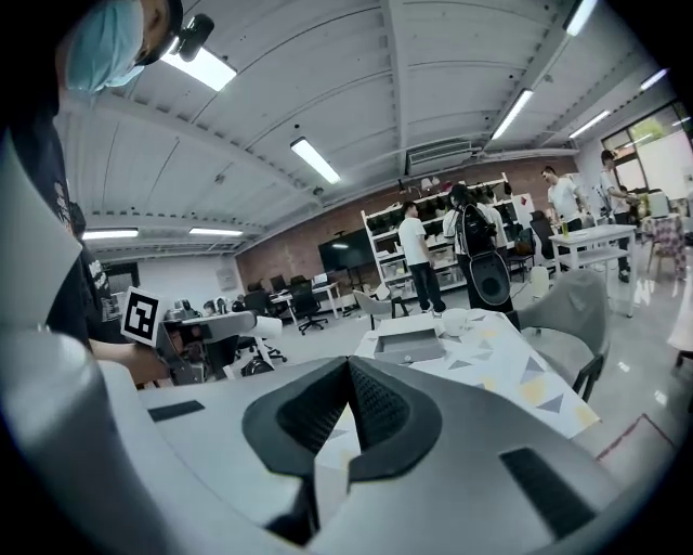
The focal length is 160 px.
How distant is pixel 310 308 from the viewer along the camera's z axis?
337.4 cm

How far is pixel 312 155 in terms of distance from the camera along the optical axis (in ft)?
5.852

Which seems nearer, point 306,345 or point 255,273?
point 306,345

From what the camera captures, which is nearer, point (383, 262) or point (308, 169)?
point (308, 169)

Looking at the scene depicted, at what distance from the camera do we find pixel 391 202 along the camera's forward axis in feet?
11.256

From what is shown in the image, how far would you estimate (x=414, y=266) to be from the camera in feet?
7.341

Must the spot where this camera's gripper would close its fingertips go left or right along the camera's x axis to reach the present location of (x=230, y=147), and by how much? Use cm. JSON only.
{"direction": "left", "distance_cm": 142.7}

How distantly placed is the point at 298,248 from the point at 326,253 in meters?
1.050

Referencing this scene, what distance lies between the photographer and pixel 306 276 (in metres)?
4.292

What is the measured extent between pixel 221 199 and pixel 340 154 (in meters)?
2.348

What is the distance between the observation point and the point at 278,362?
7.130 ft

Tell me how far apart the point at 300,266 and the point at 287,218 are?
138.3cm

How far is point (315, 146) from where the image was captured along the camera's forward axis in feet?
6.883

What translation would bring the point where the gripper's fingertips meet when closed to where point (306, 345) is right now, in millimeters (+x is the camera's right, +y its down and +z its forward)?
(-708, 1120, 2490)

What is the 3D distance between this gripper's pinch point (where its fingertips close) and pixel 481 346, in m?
0.626

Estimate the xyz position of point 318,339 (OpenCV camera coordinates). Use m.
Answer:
(-0.527, 1.110, 2.704)

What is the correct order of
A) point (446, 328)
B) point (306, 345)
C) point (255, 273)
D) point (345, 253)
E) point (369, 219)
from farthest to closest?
point (255, 273) → point (345, 253) → point (369, 219) → point (306, 345) → point (446, 328)

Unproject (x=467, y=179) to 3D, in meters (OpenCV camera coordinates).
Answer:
(2.658, -2.175, 2.901)

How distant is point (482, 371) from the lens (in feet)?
1.183

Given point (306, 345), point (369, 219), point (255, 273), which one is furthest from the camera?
point (255, 273)

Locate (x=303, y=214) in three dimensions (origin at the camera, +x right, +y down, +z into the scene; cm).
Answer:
(-120.8, -163.7, 410.1)

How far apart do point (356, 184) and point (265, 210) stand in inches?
88.55

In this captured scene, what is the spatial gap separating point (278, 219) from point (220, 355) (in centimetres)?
479.2

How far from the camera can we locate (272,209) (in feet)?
11.630

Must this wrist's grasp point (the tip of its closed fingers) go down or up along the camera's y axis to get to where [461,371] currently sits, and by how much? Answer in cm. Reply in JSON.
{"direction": "down", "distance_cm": 23.8}

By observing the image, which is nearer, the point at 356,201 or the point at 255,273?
the point at 356,201

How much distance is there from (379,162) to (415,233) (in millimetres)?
1945
